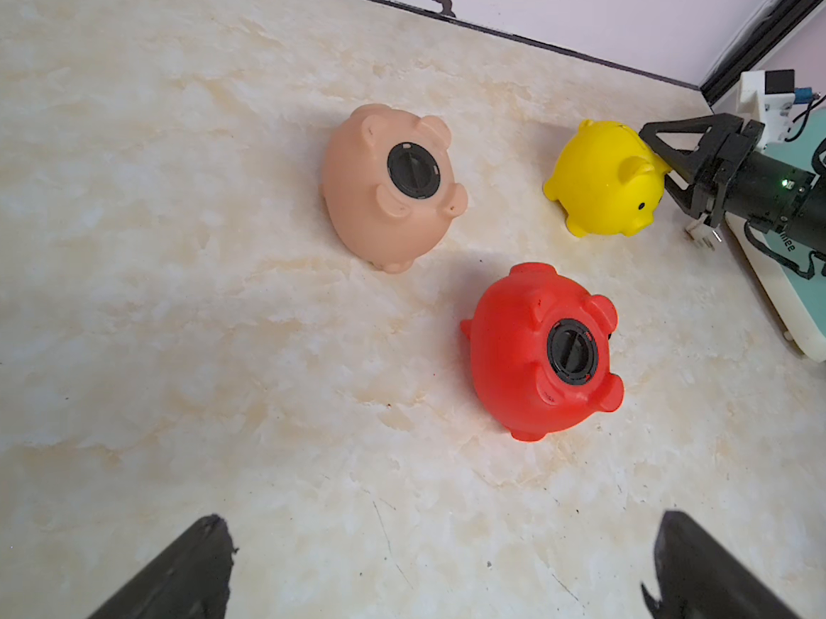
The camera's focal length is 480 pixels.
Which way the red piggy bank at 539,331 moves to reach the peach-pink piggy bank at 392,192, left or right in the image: left.
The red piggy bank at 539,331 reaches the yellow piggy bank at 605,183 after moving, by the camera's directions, 9 cm to the right, 12 cm up and 14 cm forward.
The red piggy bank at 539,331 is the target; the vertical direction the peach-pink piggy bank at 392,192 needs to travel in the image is down.
